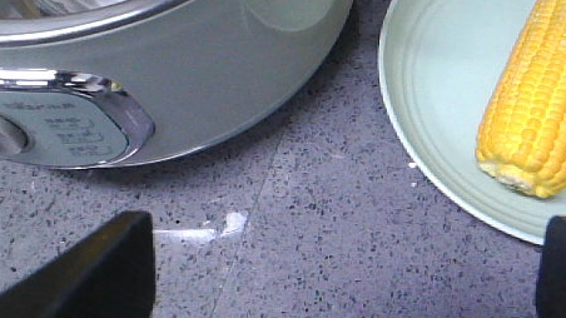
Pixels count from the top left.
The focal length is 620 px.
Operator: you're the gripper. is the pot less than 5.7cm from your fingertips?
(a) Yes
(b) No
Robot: b
